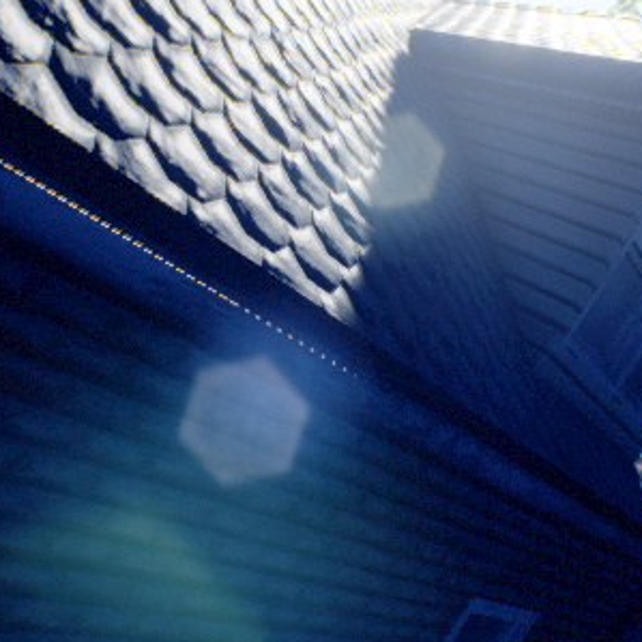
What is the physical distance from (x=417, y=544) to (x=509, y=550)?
973 mm

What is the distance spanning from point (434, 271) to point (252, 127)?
1.29 meters

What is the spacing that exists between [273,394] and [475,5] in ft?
19.2

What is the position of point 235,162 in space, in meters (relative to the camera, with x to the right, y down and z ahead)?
(-0.25, -0.47, 1.99)

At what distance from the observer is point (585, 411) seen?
4.54 metres

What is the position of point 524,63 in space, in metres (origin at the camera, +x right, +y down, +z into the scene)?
(1.20, -1.53, 3.94)

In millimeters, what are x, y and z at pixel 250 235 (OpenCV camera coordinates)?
(-196, -245, 1897)

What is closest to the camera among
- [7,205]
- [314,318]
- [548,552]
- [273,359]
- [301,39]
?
[7,205]

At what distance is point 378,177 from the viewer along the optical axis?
3.03 m

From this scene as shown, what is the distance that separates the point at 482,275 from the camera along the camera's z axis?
12.6 feet

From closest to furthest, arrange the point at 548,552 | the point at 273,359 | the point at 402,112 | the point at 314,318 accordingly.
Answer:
the point at 273,359 < the point at 314,318 < the point at 402,112 < the point at 548,552

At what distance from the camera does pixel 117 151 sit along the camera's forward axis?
1.55 metres

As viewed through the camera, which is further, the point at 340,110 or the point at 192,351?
the point at 340,110

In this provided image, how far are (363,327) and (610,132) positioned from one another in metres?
2.81

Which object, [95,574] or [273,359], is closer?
[273,359]

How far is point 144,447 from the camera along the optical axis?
7.36 feet

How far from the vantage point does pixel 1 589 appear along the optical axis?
2.15 meters

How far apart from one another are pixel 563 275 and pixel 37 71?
3.30 metres

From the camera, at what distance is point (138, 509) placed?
92.1 inches

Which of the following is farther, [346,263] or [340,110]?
[340,110]

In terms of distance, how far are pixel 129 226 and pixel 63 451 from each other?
0.77 m

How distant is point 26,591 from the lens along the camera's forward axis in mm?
2211

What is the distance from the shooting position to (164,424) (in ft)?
7.39
